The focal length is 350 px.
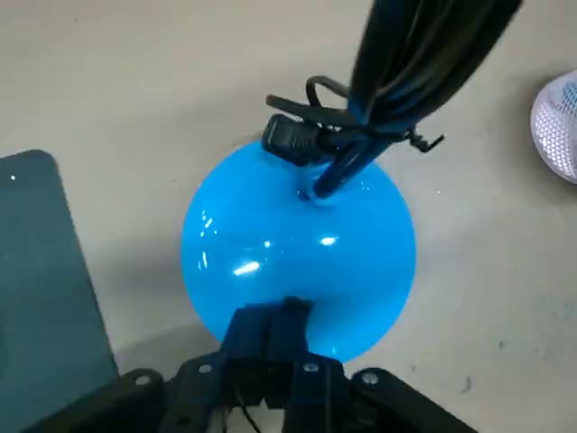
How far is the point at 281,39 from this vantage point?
0.23 meters

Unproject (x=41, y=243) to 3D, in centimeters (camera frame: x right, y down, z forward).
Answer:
(-14.0, 1.3, 19.3)

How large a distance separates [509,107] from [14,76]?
1.039 ft

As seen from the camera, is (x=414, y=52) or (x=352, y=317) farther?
(x=352, y=317)

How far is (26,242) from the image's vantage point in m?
0.19

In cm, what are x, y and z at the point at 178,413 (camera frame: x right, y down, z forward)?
(-2.6, 4.5, 8.0)

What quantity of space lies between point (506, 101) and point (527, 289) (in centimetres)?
12.9

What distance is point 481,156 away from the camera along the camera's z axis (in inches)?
9.22

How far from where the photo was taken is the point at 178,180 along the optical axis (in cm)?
20.7

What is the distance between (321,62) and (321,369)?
194 mm

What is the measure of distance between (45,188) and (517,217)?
29.4 centimetres

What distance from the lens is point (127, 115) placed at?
0.21m

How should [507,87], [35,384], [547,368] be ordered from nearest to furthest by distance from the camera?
[35,384]
[547,368]
[507,87]

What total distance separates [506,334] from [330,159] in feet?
0.56

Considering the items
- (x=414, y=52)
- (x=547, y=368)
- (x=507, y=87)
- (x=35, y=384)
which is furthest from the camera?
(x=507, y=87)

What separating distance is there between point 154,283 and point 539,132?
10.50 inches

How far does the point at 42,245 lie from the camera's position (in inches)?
7.60

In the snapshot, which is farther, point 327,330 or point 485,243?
point 485,243

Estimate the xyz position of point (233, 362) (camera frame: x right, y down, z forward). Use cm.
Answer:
(-1.8, 4.4, 10.9)

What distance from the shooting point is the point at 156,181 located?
0.21 metres

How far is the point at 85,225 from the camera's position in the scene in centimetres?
19.8

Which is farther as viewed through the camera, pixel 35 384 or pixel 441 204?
pixel 441 204

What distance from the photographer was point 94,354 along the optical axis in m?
0.19
